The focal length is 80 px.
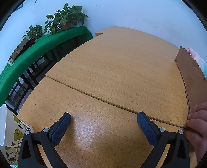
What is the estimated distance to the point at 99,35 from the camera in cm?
33.8

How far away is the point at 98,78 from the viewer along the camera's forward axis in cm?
15.7

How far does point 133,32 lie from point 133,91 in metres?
0.556

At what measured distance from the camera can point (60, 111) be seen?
12.1 centimetres

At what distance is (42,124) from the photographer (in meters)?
0.093

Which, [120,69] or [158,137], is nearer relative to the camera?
[158,137]

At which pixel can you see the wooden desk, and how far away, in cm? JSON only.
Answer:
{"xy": [116, 64], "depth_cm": 18.1}

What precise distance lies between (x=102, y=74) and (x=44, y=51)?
0.618 metres

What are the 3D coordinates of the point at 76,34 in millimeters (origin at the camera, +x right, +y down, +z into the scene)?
(-291, -599, 675)

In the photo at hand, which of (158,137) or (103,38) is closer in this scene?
(158,137)

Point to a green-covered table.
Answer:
(39,47)

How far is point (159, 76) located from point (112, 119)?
0.152 metres

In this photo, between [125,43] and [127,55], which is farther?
[125,43]

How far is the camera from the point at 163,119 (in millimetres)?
100

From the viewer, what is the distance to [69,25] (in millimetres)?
614

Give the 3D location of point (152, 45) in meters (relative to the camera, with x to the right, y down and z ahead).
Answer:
(0.232, -0.208, 0.283)

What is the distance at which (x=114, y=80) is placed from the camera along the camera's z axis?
0.152 metres

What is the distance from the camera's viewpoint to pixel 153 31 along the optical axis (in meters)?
0.481

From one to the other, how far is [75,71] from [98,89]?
7.7cm
